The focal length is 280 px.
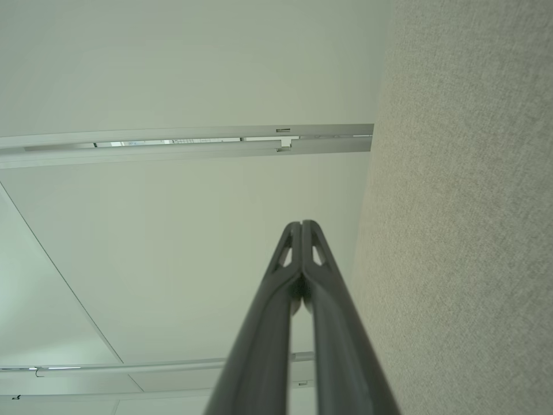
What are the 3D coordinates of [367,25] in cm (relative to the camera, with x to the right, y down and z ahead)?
(19.0, -37.9, 57.4)

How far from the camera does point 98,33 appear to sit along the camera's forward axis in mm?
566

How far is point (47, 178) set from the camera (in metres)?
0.693

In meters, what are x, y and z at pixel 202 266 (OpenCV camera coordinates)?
(-0.219, 0.175, 0.862)

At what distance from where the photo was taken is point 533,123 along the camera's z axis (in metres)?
0.132

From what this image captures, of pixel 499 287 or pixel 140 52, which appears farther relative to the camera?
pixel 140 52

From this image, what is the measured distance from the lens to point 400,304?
0.294 m

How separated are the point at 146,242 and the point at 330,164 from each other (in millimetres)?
544

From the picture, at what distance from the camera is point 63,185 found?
2.309ft

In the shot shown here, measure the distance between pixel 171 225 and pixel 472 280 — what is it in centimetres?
72.4

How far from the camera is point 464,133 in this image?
185 mm

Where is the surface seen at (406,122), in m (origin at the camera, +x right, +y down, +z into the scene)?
(0.127, -0.082, 0.269)

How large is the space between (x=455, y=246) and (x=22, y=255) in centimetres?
102.6

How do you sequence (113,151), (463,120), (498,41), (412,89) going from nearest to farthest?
1. (498,41)
2. (463,120)
3. (412,89)
4. (113,151)

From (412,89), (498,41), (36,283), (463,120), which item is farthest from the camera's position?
(36,283)

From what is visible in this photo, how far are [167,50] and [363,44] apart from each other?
40.8 centimetres

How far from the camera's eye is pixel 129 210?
747 millimetres

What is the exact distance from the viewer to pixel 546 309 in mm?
130

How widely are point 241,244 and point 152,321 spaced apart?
1.418 feet

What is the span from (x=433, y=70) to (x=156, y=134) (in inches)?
23.62

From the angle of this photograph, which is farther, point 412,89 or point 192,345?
point 192,345

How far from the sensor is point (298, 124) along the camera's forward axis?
688 mm

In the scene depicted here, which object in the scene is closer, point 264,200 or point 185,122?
point 185,122
